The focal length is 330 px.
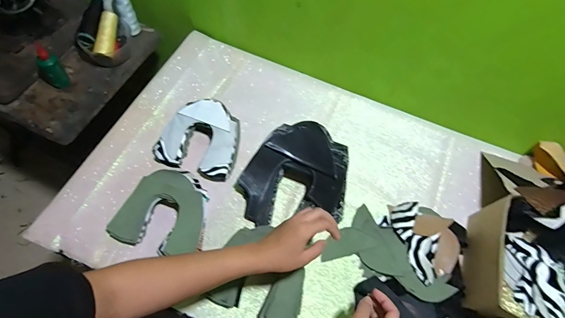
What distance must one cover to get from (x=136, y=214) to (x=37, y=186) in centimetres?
104.6

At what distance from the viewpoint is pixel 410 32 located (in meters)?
0.68

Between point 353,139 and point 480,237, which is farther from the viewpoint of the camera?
point 353,139

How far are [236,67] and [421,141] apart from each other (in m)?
0.47

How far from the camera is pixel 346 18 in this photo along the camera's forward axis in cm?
69.4

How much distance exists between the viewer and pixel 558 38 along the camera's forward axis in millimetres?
583

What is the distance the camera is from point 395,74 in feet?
2.49

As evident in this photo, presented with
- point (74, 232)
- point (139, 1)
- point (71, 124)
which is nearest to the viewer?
point (74, 232)

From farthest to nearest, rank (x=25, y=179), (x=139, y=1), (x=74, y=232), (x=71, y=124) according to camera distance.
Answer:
(x=25, y=179)
(x=139, y=1)
(x=71, y=124)
(x=74, y=232)

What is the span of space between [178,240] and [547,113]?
2.392ft

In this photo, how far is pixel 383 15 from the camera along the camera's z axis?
660mm

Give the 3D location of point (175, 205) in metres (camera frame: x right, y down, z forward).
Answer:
(-0.203, 0.087, 0.591)

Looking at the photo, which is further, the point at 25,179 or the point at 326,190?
the point at 25,179

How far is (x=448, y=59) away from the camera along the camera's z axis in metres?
0.69

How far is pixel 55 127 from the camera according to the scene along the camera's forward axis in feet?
2.19

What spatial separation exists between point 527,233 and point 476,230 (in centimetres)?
8.1

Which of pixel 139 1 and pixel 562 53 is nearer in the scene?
pixel 562 53

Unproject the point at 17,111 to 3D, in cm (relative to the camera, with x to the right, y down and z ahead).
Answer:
(-58.2, -10.5, 66.4)

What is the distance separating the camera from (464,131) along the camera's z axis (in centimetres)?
77.5

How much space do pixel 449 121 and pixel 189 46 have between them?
64.1cm

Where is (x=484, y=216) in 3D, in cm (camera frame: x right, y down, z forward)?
(36.6, 10.6, 63.2)

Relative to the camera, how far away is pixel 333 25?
718mm

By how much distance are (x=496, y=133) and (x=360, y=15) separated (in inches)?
15.17
